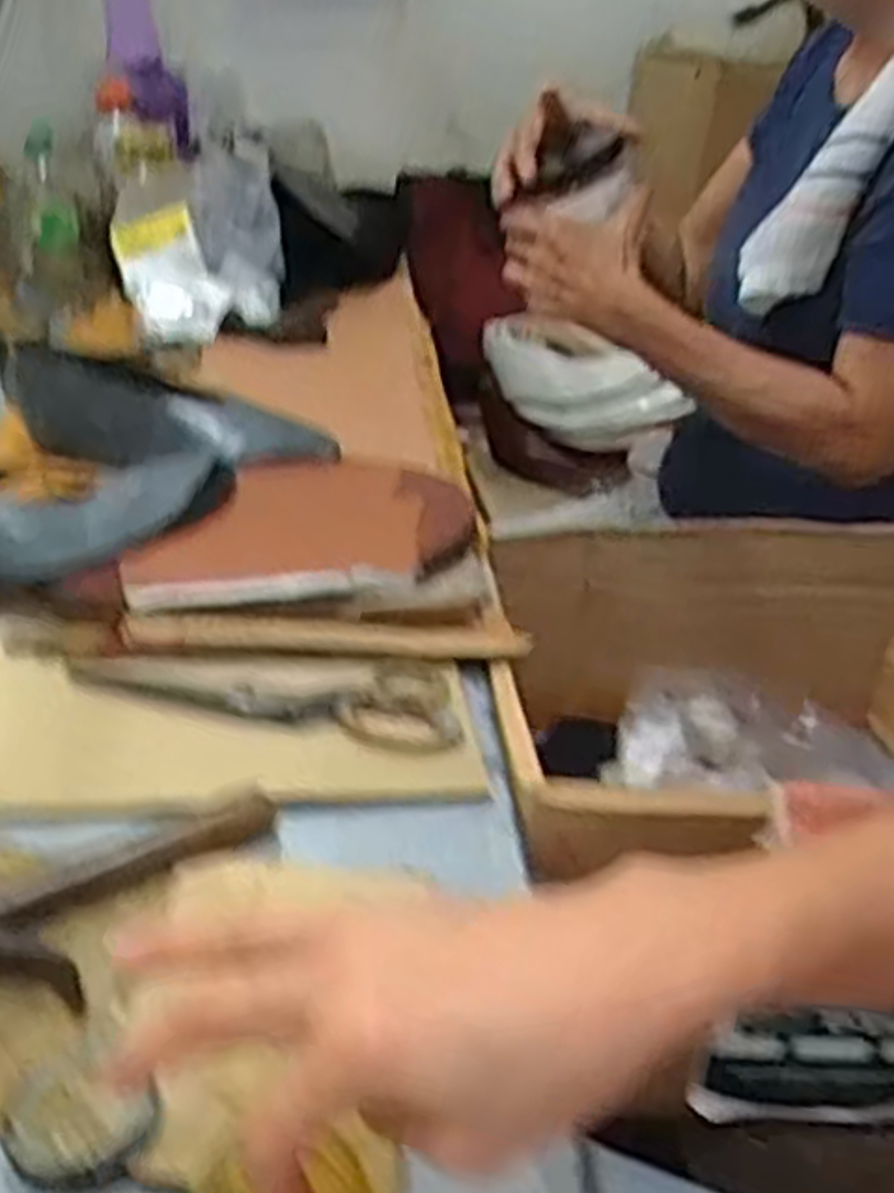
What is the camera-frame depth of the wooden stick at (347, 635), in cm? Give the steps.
Opposite edges: (115, 635), (527, 640)
Physical span across the view ≈ 24.7 cm
Span in pixels = √((527 − 115)² + (640 − 635)²) = 412 px
Focal length ≈ 1180 px
Depth = focal length × physical span / span in pixels = 1180 × 24.7 / 412 = 70.7 cm
